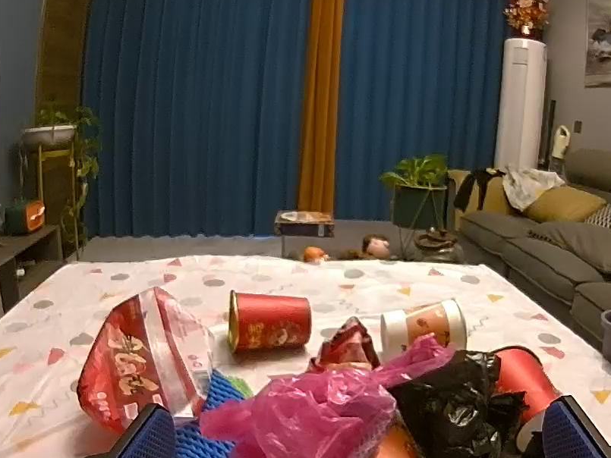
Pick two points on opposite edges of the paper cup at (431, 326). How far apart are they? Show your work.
True span ≈ 8.4 cm
Edge pixels: (382, 334), (465, 322)
Span in pixels = √((465 - 382)² + (334 - 322)²) = 84 px
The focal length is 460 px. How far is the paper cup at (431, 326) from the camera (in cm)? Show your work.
Distance from the camera = focal length · true span / span in pixels = 460 · 8.4 / 84 = 46.0 cm
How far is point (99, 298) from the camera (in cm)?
57.1
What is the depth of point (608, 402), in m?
0.41
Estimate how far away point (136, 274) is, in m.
0.67
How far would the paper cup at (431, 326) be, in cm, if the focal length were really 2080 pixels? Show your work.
Distance from the camera = focal length · true span / span in pixels = 2080 · 8.4 / 84 = 208.0 cm
